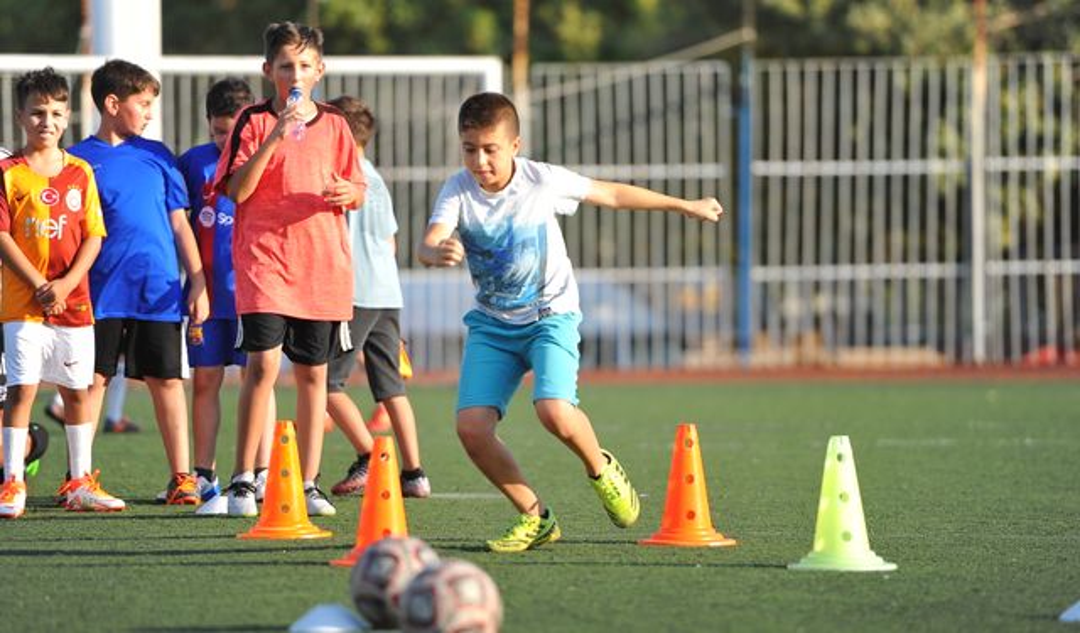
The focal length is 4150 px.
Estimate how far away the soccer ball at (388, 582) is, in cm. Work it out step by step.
Edge pixels: (415, 537), (365, 621)
True size: about 28.0 cm
Size in pixels = sqrt((415 - 365)^2 + (621 - 537)^2) = 98 px
Distance = focal length * true size / size in pixels = 4150 * 28.0 / 98 = 1185.7 cm
